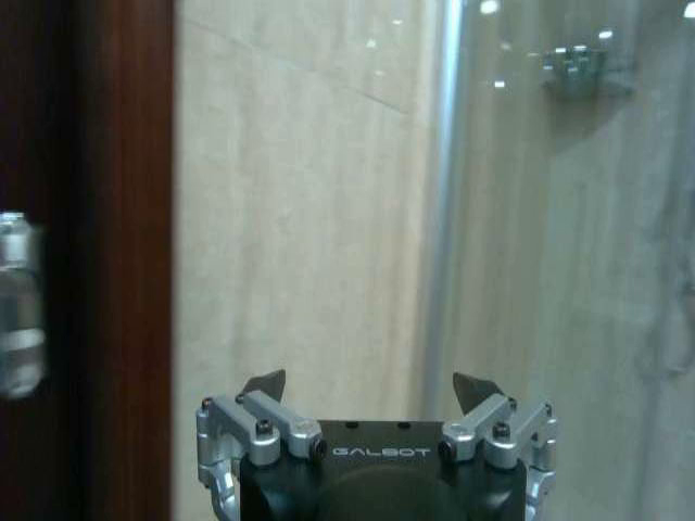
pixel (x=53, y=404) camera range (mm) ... 402
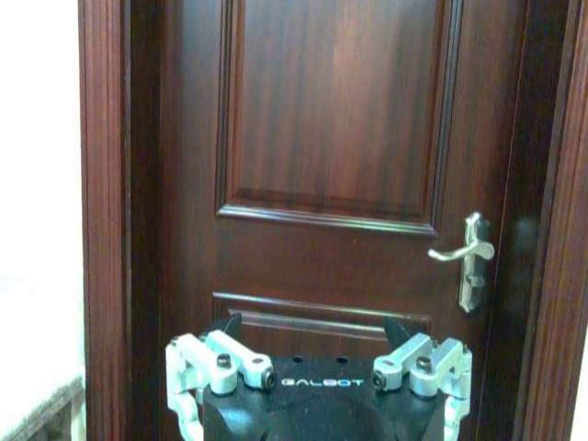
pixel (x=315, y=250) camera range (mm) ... 567
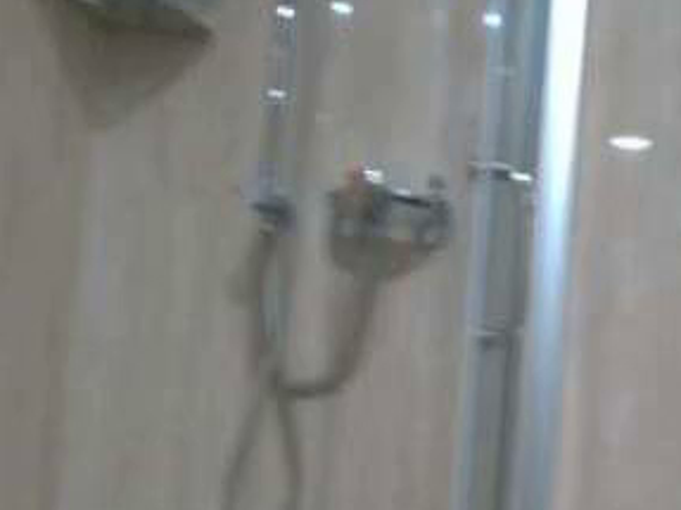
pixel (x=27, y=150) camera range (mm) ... 1333
